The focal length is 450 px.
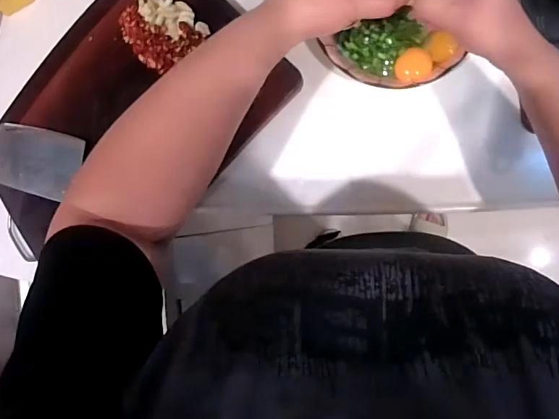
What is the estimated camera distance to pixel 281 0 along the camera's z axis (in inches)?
11.65

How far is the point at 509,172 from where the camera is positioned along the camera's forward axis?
43.0 centimetres

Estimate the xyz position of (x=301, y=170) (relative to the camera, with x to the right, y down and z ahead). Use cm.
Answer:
(2.3, -4.1, 46.6)

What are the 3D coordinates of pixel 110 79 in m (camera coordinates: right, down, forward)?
(-0.213, -0.144, 0.502)

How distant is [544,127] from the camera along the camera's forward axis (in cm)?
26.4

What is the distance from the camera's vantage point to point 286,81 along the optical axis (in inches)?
17.79

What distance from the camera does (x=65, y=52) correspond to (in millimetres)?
504

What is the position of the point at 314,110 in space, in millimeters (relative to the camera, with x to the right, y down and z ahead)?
(37, -106, 472)

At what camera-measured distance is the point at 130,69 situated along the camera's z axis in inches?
19.87

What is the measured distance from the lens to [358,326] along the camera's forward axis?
8.98 inches

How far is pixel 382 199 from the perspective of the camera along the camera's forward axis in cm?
45.7

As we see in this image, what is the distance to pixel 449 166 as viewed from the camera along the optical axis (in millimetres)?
442

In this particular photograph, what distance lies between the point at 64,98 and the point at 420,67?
1.385 ft
